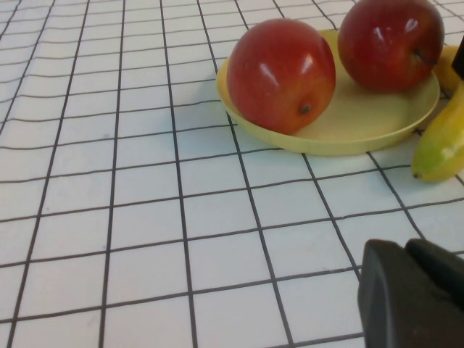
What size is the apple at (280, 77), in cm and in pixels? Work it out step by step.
True span ~ 7.6 cm
Edge pixels: (259, 125), (304, 23)
Apparent span = sqrt((304 - 259)**2 + (125 - 23)**2) = 111 px
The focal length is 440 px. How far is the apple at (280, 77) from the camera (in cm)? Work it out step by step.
Depth = focal length * true span / apparent span = 440 * 7.6 / 111 = 30.1 cm
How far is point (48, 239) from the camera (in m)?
0.273
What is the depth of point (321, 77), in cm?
28.9
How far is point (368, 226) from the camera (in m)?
0.269
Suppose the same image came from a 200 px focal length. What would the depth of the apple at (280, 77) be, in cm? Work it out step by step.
Depth = focal length * true span / apparent span = 200 * 7.6 / 111 = 13.7 cm
